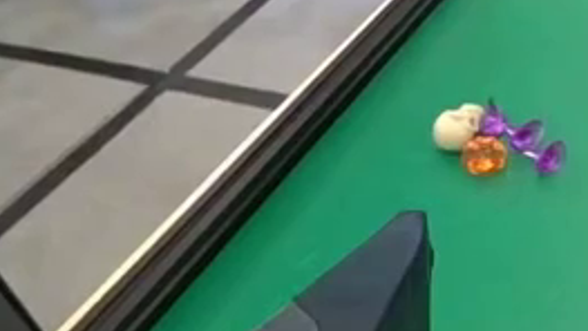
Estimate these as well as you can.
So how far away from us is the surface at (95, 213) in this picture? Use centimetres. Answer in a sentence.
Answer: The distance between the lens and the surface at (95, 213) is 173.0 centimetres.
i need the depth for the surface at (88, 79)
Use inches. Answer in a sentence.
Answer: Seen from the camera, the surface at (88, 79) lies at a depth of 86.6 inches.
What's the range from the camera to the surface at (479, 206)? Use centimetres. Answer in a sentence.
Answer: The estimated depth of the surface at (479, 206) from the camera is 36.2 centimetres.
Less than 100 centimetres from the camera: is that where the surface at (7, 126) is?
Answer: no
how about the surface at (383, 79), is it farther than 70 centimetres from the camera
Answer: no
